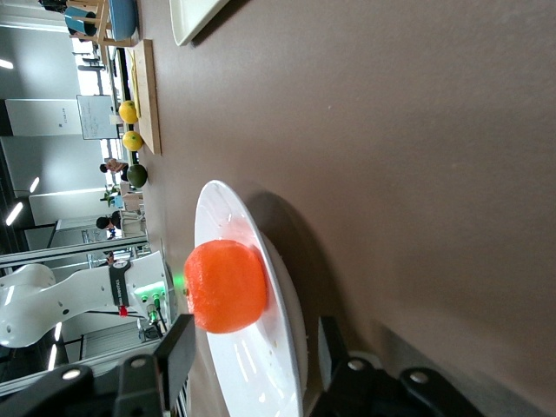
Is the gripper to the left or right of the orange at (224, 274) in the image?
right

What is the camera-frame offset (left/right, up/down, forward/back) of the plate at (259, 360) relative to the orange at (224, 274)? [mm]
right 22 millimeters; down 87 millimeters; forward 51 millimeters

